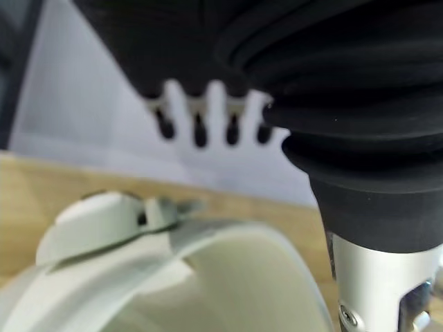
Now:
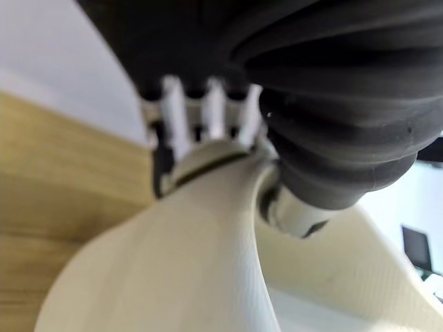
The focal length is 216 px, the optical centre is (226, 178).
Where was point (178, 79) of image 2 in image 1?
on the gripper
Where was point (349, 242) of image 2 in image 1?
out of view
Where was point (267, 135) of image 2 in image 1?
on the gripper
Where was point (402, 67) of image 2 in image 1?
on the gripper
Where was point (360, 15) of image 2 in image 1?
on the gripper
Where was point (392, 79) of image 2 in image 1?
on the gripper
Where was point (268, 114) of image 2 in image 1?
on the gripper
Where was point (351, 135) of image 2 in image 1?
on the gripper
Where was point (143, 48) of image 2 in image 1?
on the gripper
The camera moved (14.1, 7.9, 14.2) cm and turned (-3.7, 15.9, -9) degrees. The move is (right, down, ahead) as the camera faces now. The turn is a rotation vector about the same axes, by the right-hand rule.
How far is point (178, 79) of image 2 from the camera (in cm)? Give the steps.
Same point in image 1: it moves with the camera, so can't triangulate
Estimated depth ≈ 9.9 cm
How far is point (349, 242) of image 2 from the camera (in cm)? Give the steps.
Same point in image 1: out of view, so can't triangulate
Estimated depth ≈ 12.6 cm
